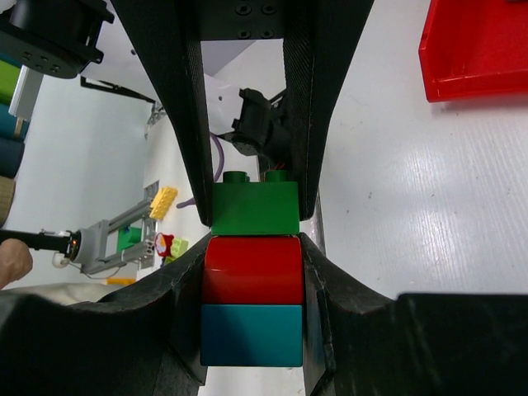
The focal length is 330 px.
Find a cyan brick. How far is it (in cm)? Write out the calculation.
Position in the image: (252, 335)
Edges: (200, 334), (301, 336)
Apparent size = sqrt((301 - 200)^2 + (336 - 334)^2) = 101 px
Physical size: about 3.1 cm
Distance = focal length * physical size / apparent size = 330 * 3.1 / 101 = 10.1 cm
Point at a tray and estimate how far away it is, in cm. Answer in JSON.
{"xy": [478, 42], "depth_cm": 39.6}
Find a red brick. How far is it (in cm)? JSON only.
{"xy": [253, 270], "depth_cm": 10.2}
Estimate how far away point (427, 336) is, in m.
0.03
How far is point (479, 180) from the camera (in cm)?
36.6
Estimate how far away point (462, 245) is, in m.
0.36
